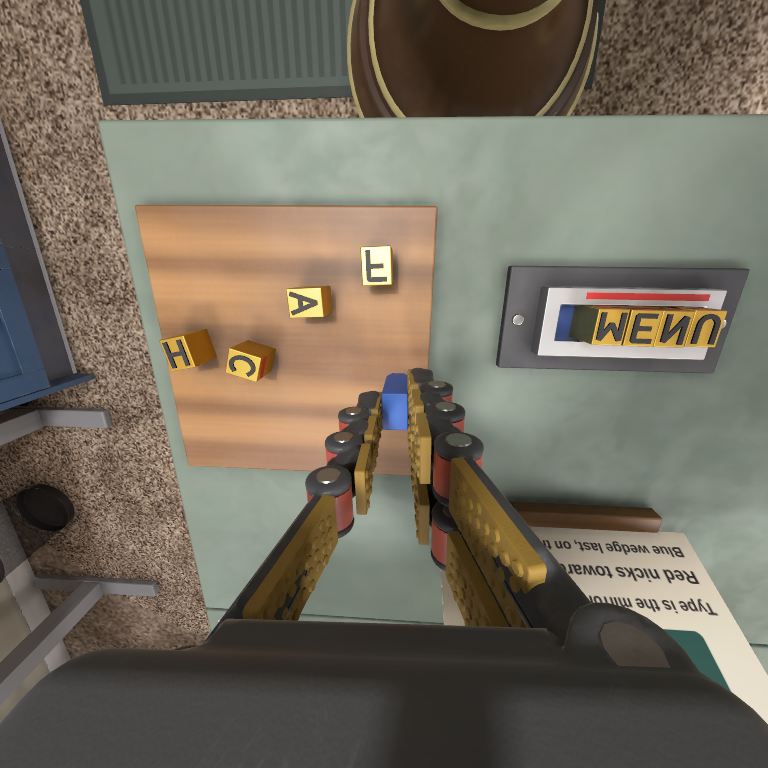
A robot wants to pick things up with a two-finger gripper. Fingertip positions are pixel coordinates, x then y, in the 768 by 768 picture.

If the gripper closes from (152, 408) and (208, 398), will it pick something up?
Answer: No

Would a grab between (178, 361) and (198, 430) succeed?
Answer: No

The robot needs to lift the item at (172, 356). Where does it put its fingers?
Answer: [[162, 355], [230, 337]]

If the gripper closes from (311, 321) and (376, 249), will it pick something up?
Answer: No

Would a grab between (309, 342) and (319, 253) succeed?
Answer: Yes

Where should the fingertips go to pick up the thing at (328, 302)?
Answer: [[312, 270], [316, 328]]

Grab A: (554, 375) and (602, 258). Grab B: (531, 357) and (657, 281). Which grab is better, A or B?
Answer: A

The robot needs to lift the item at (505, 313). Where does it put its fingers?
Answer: [[596, 372], [639, 263]]

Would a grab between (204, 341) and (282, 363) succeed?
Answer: No

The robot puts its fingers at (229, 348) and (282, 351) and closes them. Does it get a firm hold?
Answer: Yes

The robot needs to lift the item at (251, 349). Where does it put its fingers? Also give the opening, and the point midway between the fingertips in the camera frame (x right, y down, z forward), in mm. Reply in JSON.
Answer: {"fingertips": [[226, 347], [286, 367]], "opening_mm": 45, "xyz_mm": [-92, -19, 239]}

